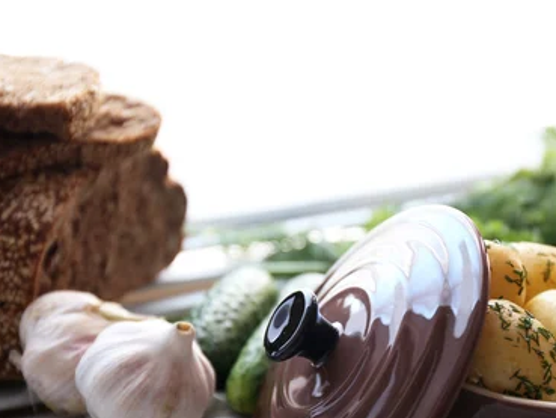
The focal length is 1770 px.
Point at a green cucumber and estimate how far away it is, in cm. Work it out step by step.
Pixel: (256, 355)
Opposite edges: (231, 408), (305, 273)
Apparent size = sqrt((305 - 231)**2 + (408 - 273)**2) = 154 px
Physical size ~ 7.0 cm
Distance = focal length * physical size / apparent size = 1770 * 7.0 / 154 = 80.5 cm
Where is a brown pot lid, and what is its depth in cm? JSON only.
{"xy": [365, 371], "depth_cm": 68.4}
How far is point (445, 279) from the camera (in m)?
0.68
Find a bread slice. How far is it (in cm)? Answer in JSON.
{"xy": [17, 95], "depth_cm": 82.1}
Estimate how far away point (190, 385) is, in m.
0.77
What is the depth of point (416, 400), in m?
0.66
